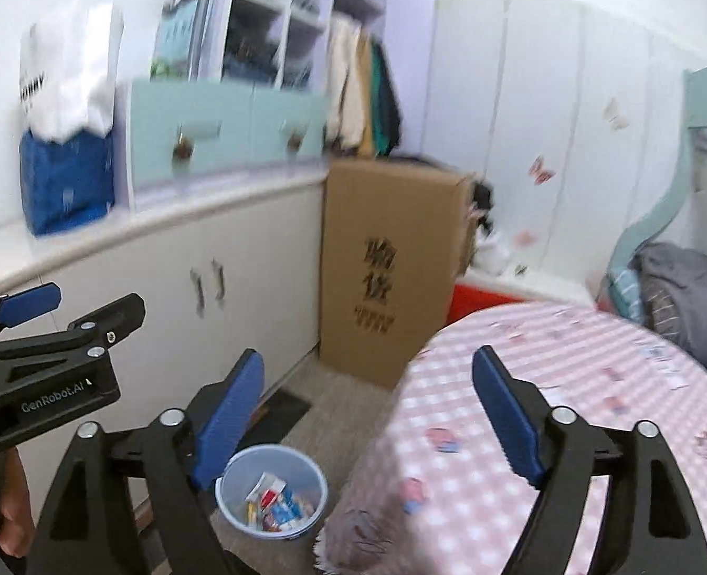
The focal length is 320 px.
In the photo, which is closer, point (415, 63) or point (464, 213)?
point (464, 213)

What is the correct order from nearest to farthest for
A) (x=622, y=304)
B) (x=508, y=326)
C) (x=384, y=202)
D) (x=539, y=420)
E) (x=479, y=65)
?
(x=539, y=420) → (x=508, y=326) → (x=384, y=202) → (x=622, y=304) → (x=479, y=65)

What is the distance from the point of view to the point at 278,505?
27.47 inches

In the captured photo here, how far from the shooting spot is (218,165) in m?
0.740

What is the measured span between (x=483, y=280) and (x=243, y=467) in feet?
3.721

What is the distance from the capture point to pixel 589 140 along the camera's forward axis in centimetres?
108.8

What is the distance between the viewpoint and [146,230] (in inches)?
20.51

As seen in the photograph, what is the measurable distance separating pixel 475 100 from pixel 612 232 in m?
0.936

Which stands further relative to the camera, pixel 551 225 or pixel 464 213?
pixel 551 225

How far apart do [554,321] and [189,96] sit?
0.859 meters

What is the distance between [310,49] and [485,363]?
125.3 centimetres

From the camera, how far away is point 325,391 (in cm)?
120.9

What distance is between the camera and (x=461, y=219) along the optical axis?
947 mm

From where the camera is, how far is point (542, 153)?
1227mm

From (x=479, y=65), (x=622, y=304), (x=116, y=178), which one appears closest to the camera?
(x=116, y=178)

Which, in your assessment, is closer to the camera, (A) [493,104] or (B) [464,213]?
(B) [464,213]

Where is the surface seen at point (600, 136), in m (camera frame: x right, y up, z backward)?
(1.143, 0.681, -1.053)

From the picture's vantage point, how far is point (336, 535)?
0.319 metres

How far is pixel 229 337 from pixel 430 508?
75.3cm

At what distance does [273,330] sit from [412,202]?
591mm

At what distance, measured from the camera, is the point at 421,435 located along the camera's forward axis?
26.0cm

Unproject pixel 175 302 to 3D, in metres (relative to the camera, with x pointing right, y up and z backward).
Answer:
(-0.391, -0.039, -0.636)

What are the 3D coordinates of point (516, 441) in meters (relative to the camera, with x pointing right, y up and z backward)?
(0.044, -0.043, -0.074)
